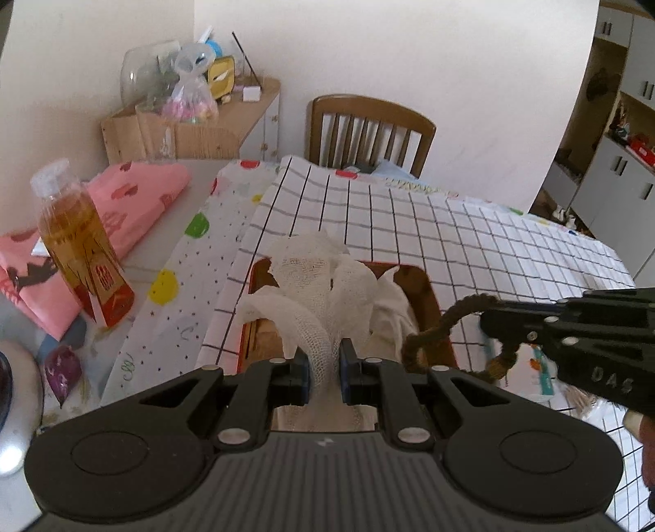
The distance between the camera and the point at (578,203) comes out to 78.3 inches.
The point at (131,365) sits 10.1 inches from the camera.
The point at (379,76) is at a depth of 37.5 inches.
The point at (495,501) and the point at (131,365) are 12.7 inches apart.
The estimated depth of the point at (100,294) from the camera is 9.9 inches.
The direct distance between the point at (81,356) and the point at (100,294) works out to 3.2 inches.
